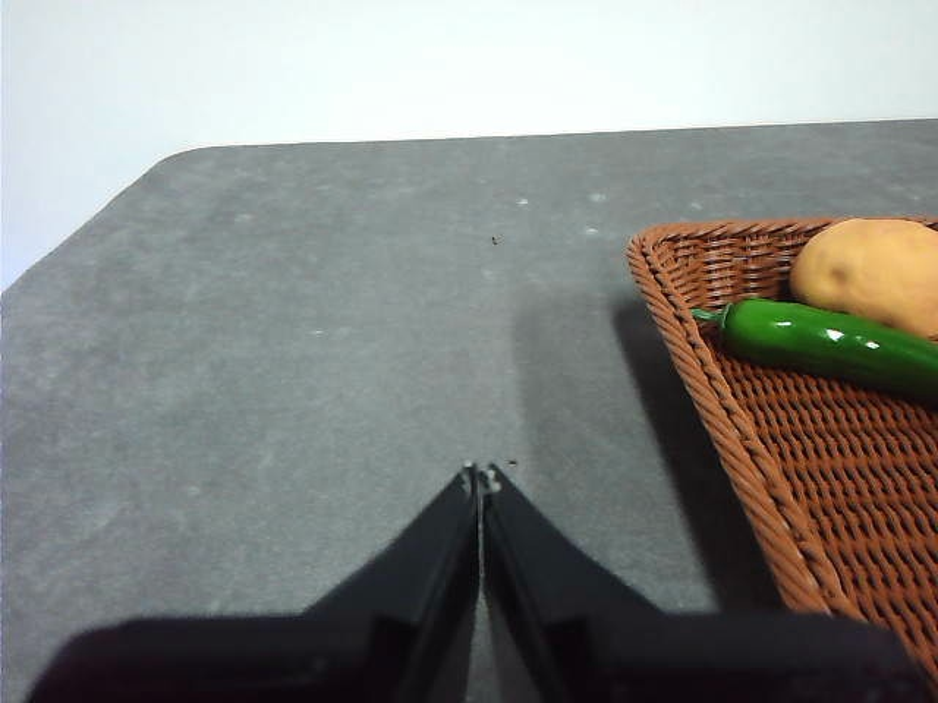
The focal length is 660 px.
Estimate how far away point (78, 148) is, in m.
0.72
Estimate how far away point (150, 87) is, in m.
0.69
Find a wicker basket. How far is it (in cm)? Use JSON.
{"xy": [704, 368], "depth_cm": 26.2}
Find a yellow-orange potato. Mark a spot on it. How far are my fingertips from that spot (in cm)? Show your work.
Where the fingertips would meet: at (479, 486), depth: about 13.3 cm
Yellow-orange potato: at (872, 270), depth: about 31.2 cm
Forward = object depth - fingertip depth = 31.2 - 13.3 = 17.9 cm
Right of the fingertips: about 18.3 cm
Down from the fingertips: about -6.5 cm
Total distance = sqrt(forward^2 + right^2 + down^2) = sqrt(17.9^2 + 18.3^2 + (-6.5)^2) = 26.4 cm
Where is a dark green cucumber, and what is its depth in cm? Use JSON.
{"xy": [821, 341], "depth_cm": 31.4}
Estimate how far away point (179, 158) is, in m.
0.70
